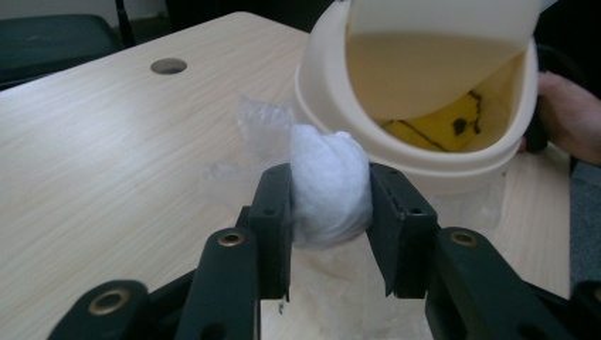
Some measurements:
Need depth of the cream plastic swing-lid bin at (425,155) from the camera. 14.5 cm, roughly.
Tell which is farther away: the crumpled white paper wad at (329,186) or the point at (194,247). That would be the point at (194,247).
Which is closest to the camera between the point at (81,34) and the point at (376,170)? The point at (376,170) is nearer the lens.
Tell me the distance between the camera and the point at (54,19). About 101.0 cm from the camera.
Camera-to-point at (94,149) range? 31.3 cm or so.
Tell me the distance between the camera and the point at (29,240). Depth: 23.9 cm.
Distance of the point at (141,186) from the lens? Roughly 28.7 cm.
